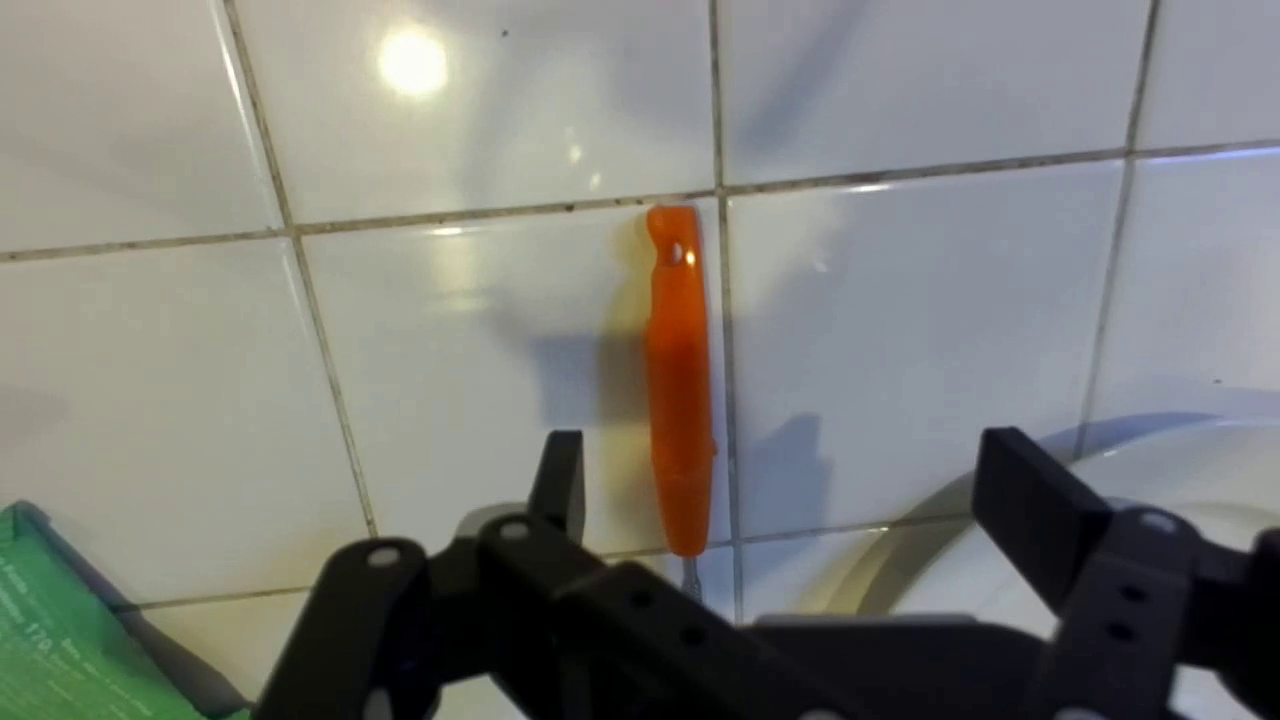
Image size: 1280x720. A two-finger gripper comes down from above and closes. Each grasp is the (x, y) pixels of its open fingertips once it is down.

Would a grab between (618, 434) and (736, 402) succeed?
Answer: Yes

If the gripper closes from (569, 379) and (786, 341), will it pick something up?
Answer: Yes

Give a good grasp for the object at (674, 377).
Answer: [[608, 394], [744, 385]]

